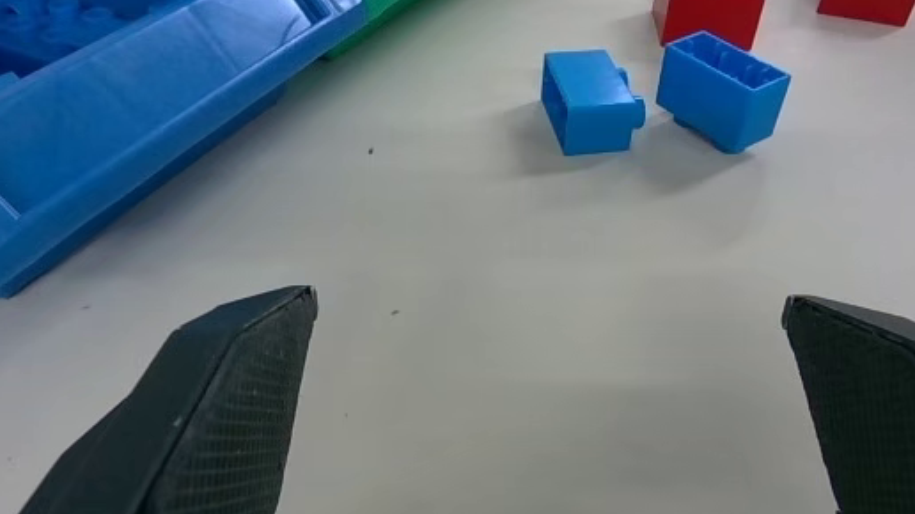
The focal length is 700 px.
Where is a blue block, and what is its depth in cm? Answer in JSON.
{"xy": [722, 93], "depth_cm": 19.0}
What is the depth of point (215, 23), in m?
0.16
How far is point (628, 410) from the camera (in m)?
0.13
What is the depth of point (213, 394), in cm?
6.7
